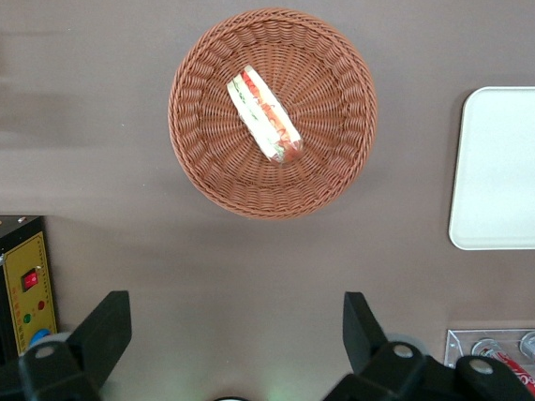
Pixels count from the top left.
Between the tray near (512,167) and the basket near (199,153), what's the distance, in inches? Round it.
They're about 20 inches apart.
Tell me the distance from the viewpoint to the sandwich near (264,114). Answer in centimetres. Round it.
It's 47 centimetres away.
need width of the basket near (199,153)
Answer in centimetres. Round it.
It's about 29 centimetres across.
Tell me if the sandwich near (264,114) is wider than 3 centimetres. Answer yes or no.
yes
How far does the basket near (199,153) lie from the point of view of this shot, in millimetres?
Roughly 546 millimetres from the viewpoint.
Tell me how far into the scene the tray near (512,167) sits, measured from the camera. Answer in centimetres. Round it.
Around 58 centimetres.
